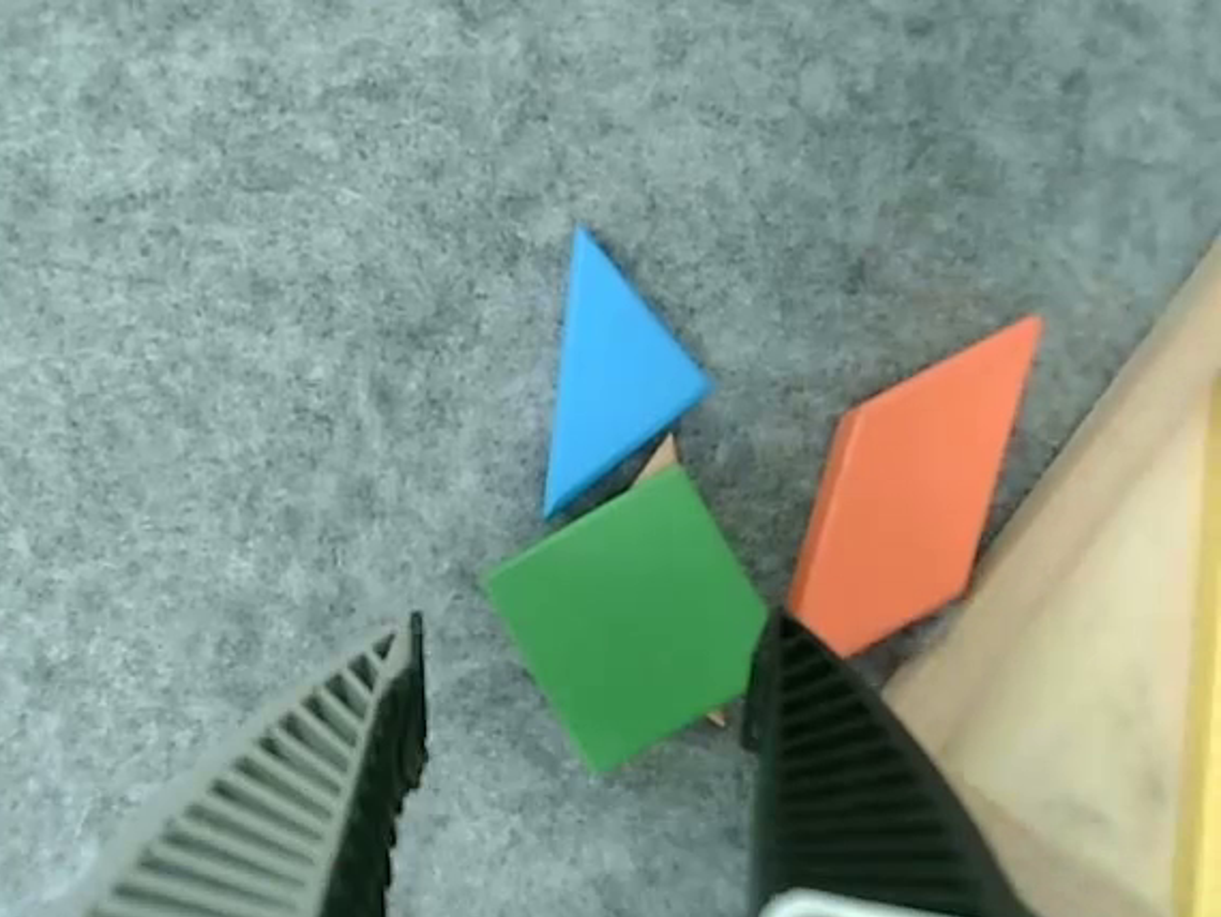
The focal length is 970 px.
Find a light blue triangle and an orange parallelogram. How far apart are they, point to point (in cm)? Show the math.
Light blue triangle: pixel (611, 395), depth ≈ 14.0 cm
Orange parallelogram: pixel (911, 504), depth ≈ 14.3 cm
Gap in the image plane ≈ 4.7 cm
Depth gap = 14.3 - 14.0 = 0.3 cm
Distance = √(gap in the image plane² + depth gap²) = √(4.7² + 0.3²) = 4.7 cm
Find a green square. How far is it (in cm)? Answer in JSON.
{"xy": [632, 611], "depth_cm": 13.4}
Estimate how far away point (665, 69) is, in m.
0.15
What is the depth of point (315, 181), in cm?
14.7
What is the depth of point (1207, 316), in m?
0.15
